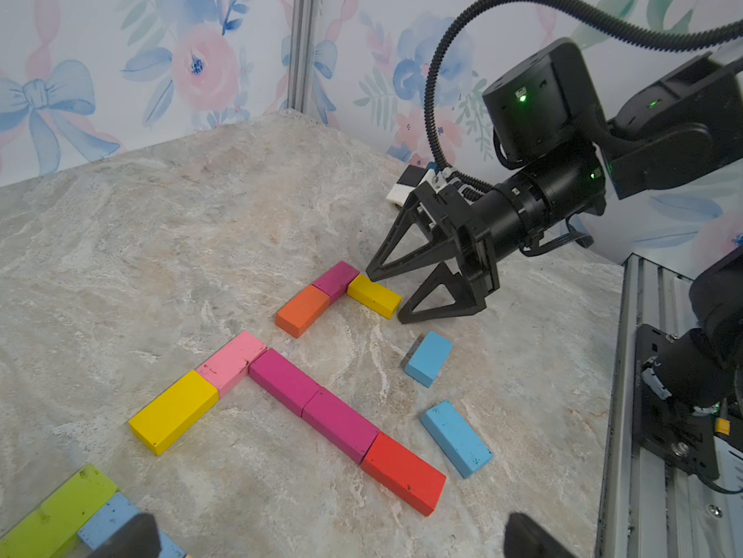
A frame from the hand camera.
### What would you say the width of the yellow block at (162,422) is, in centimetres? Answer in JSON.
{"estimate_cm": 3.5}

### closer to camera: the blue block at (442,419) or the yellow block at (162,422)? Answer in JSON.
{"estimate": "yellow block"}

